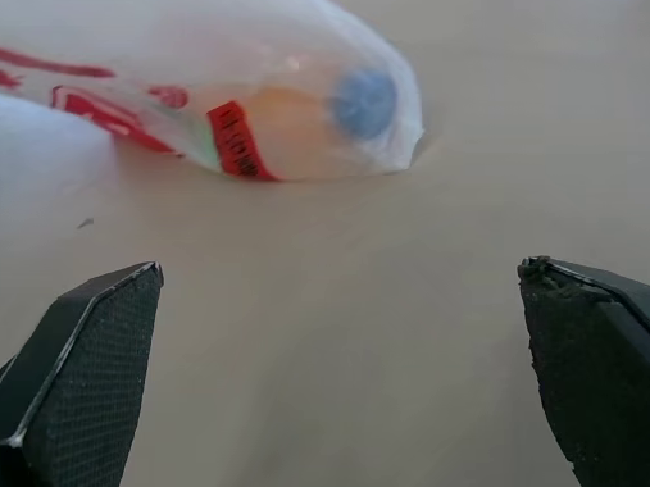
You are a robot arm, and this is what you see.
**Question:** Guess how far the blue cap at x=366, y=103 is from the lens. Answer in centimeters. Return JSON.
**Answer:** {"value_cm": 21}

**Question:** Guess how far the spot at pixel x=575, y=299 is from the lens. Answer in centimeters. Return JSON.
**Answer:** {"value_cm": 8}

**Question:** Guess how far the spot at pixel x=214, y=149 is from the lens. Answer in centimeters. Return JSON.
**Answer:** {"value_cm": 23}

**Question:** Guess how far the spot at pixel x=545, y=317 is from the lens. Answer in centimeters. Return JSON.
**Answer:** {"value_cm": 9}

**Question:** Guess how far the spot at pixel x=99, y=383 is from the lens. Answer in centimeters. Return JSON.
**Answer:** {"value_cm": 7}

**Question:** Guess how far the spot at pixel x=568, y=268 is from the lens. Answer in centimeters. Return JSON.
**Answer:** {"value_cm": 9}

